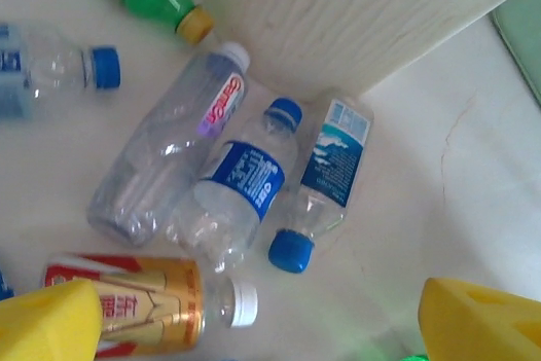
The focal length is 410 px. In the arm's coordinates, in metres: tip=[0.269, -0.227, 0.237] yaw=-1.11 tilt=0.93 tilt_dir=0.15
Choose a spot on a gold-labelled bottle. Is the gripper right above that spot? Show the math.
Gold-labelled bottle: pixel (144, 305)
Going straight down, the gripper lands at: (154, 319)
Offset right in the image ≈ -0.007 m
Offset up in the image ≈ 0.007 m
Image right, in the arm's axes = (cos(yaw), sin(yaw)) = (cos(-1.11), sin(-1.11)) = (0.445, -0.896)
Image up, in the arm's axes = (-sin(yaw), cos(yaw)) = (0.896, 0.445)
Move = offset right × image right + offset up × image up = -0.007 × (0.445, -0.896) + 0.007 × (0.896, 0.445) = (0.003, 0.009) m
Goal = tip + move = (0.269, -0.227) + (0.003, 0.009) = (0.272, -0.218) m
Distance to move = √(0.003² + 0.009²) = 0.009 m
Lined up (within 0.02 m)? 0.009 < 0.02, so yes
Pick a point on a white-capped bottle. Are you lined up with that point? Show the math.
White-capped bottle: pixel (171, 161)
Going straight down, the gripper lands at: (154, 319)
Offset right in the image ≈ 0.003 m
Offset up in the image ≈ 0.100 m
Image right, in the arm's axes = (cos(yaw), sin(yaw)) = (cos(-1.11), sin(-1.11)) = (0.445, -0.896)
Image up, in the arm's axes = (-sin(yaw), cos(yaw)) = (0.896, 0.445)
Move = offset right × image right + offset up × image up = 0.003 × (0.445, -0.896) + 0.100 × (0.896, 0.445) = (0.091, 0.042) m
Goal = tip + move = (0.269, -0.227) + (0.091, 0.042) = (0.360, -0.185) m
Distance to move = √(0.091² + 0.042²) = 0.100 m
Lined up (within 0.02 m)? 0.100 ≥ 0.02, so no
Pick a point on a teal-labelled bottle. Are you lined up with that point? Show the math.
Teal-labelled bottle: pixel (326, 173)
Going straight down, the gripper lands at: (154, 319)
Offset right in the image ≈ 0.120 m
Offset up in the image ≈ 0.105 m
Image right, in the arm's axes = (cos(yaw), sin(yaw)) = (cos(-1.11), sin(-1.11)) = (0.445, -0.896)
Image up, in the arm's axes = (-sin(yaw), cos(yaw)) = (0.896, 0.445)
Move = offset right × image right + offset up × image up = 0.120 × (0.445, -0.896) + 0.105 × (0.896, 0.445) = (0.147, -0.061) m
Goal = tip + move = (0.269, -0.227) + (0.147, -0.061) = (0.416, -0.288) m
Distance to move = √(0.147² + (-0.061)²) = 0.159 m
Lined up (within 0.02 m)? 0.159 ≥ 0.02, so no
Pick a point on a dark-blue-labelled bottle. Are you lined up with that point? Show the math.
Dark-blue-labelled bottle: pixel (244, 179)
Going straight down, the gripper lands at: (154, 319)
Offset right in the image ≈ 0.053 m
Offset up in the image ≈ 0.090 m
Image right, in the arm's axes = (cos(yaw), sin(yaw)) = (cos(-1.11), sin(-1.11)) = (0.445, -0.896)
Image up, in the arm's axes = (-sin(yaw), cos(yaw)) = (0.896, 0.445)
Move = offset right × image right + offset up × image up = 0.053 × (0.445, -0.896) + 0.090 × (0.896, 0.445) = (0.104, -0.007) m
Goal = tip + move = (0.269, -0.227) + (0.104, -0.007) = (0.373, -0.234) m
Distance to move = √(0.104² + (-0.007)²) = 0.104 m
Lined up (within 0.02 m)? 0.104 ≥ 0.02, so no
